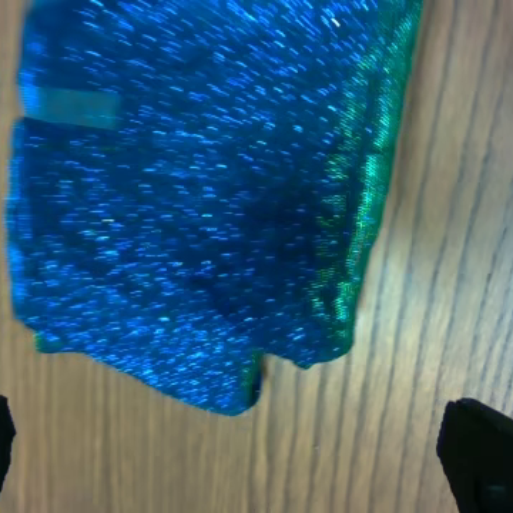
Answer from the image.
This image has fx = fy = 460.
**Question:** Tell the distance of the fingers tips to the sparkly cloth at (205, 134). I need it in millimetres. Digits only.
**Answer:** 133

